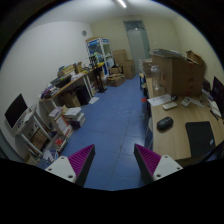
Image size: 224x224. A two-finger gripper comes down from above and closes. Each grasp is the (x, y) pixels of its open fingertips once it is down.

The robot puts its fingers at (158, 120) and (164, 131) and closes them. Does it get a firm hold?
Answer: Yes

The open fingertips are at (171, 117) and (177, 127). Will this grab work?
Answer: No

